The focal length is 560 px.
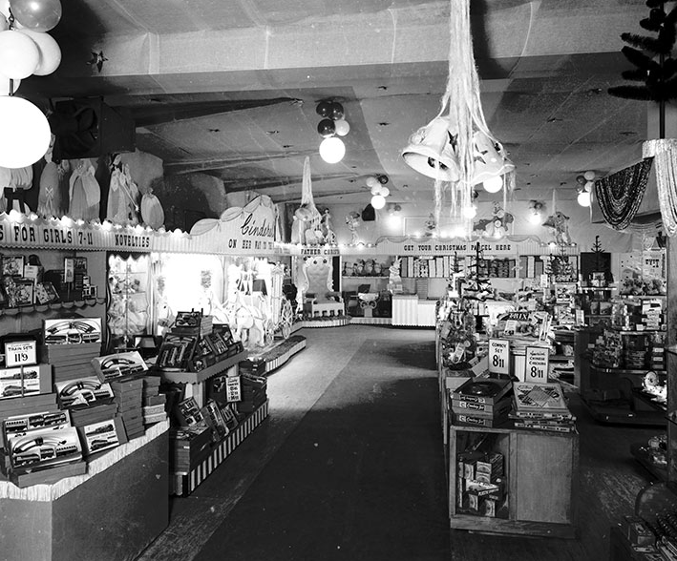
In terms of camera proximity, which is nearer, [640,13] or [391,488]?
[640,13]

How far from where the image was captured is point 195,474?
4.45 metres

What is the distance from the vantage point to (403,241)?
53.1 ft

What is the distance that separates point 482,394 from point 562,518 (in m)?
0.92

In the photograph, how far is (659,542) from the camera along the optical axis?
2.65 metres

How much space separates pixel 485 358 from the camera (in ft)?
17.8

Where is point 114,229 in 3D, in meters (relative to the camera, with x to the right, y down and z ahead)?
(-2.53, -0.58, 6.27)

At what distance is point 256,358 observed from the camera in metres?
8.92

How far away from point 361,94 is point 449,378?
288 cm

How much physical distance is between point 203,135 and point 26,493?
5255 millimetres

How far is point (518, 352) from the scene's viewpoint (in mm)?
4549

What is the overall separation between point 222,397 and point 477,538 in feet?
9.41

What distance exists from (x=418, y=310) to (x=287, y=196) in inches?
202

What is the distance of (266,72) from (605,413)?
5.23 meters

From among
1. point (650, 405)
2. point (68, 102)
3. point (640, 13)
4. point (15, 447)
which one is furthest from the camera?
point (650, 405)

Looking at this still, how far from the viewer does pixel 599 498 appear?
14.4ft

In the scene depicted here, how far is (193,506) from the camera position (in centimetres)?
413

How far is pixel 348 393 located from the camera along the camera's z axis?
7792mm

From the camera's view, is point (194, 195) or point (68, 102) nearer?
point (68, 102)

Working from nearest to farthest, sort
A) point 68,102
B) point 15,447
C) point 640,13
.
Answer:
point 15,447 → point 640,13 → point 68,102

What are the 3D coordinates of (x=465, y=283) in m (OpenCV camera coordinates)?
(2.10, 0.05, 9.24)

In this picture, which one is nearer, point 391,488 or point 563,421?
point 563,421

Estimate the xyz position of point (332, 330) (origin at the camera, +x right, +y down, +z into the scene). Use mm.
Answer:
(-158, 1365, 15292)
